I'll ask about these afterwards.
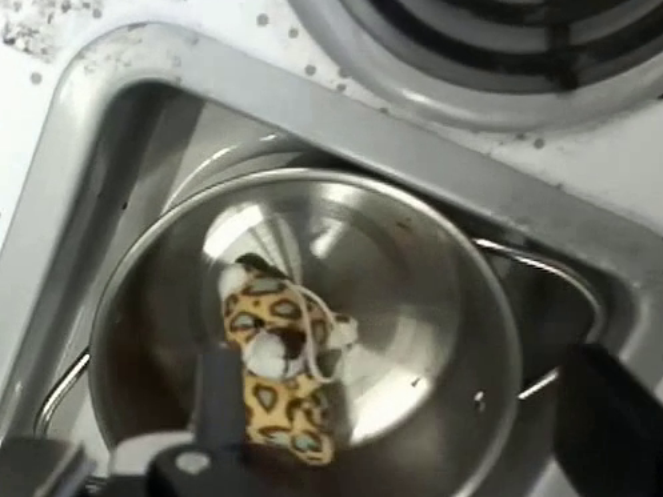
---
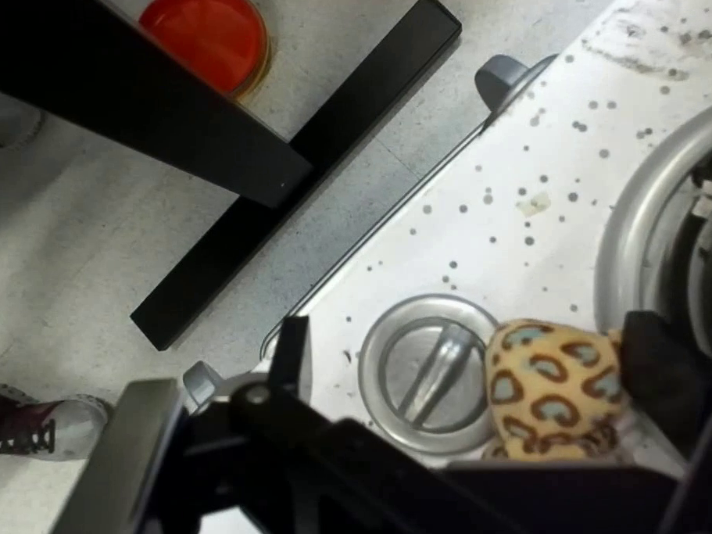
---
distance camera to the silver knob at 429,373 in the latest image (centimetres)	18.7
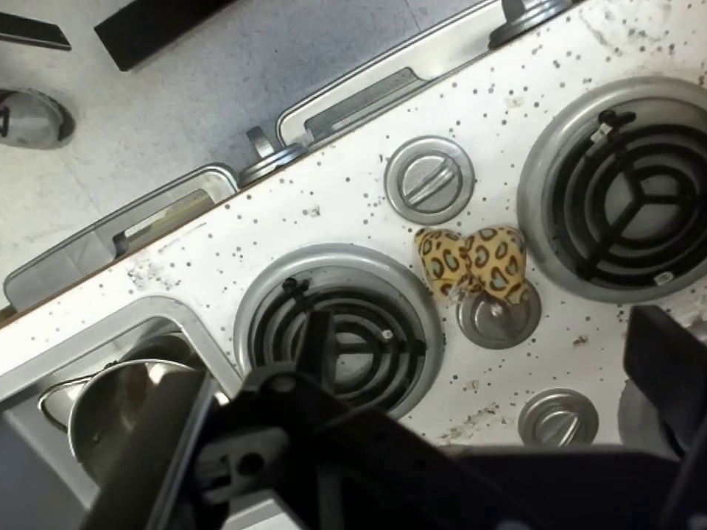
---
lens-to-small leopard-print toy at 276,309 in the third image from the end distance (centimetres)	27.7
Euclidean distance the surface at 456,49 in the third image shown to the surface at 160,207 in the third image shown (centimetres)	27.6
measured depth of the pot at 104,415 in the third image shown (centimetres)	42.6
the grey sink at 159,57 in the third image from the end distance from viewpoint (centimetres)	25.2
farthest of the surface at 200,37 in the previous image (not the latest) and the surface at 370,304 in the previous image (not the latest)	surface at 200,37 in the previous image (not the latest)
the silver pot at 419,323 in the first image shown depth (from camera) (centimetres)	28.4
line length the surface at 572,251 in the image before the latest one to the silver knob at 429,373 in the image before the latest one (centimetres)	6.2
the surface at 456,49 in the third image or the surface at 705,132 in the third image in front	surface at 705,132 in the third image
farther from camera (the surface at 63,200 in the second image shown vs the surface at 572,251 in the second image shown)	surface at 63,200 in the second image shown
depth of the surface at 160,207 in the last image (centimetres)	47.1
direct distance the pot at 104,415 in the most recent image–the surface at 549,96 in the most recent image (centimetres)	38.8
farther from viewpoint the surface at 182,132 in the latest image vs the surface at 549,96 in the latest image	surface at 182,132 in the latest image
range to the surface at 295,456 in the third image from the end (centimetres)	29.2
